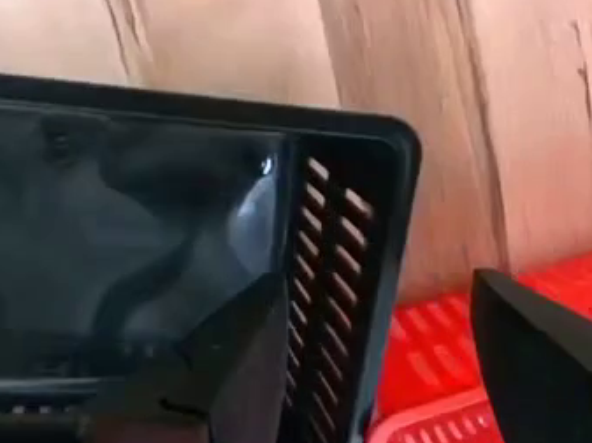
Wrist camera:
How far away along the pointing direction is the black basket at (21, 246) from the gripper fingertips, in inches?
About 1.7 inches
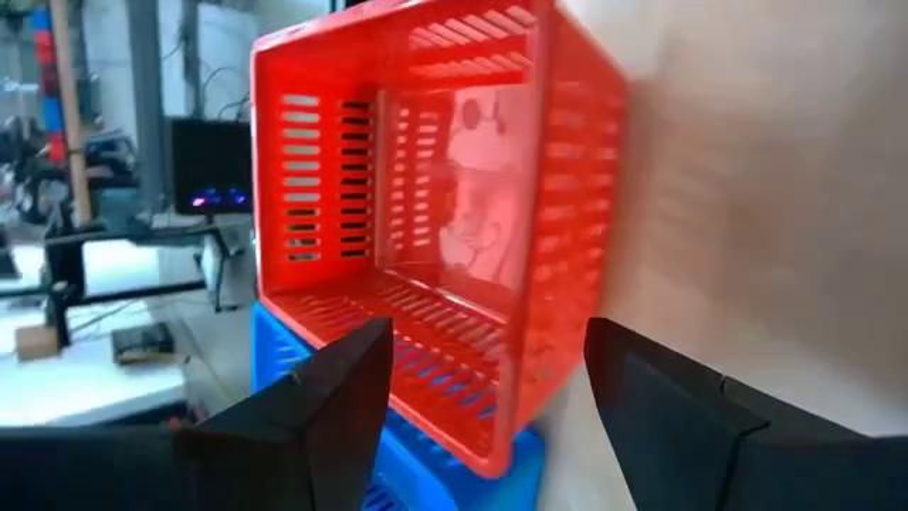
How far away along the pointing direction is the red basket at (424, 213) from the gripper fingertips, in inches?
About 4.0 inches
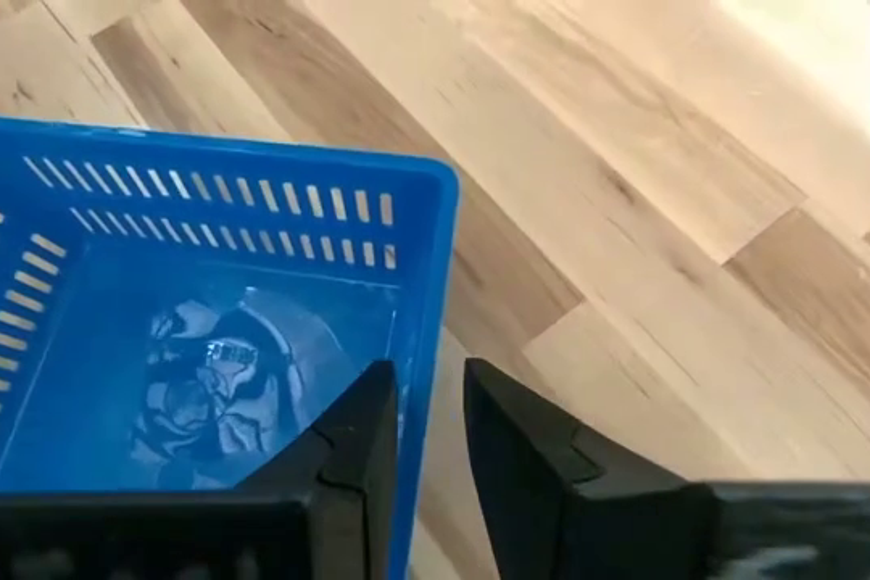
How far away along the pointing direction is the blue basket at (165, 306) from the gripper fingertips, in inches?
About 2.8 inches
